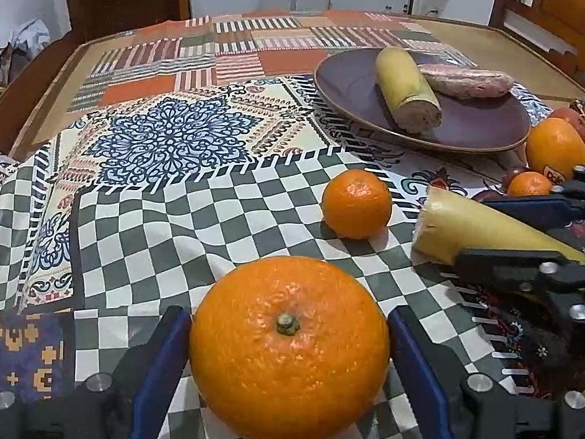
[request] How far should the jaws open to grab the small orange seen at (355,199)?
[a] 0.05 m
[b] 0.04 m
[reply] b
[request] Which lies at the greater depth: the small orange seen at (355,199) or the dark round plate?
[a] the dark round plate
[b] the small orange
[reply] a
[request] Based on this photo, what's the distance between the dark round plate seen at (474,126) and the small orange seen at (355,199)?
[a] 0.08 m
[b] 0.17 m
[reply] b
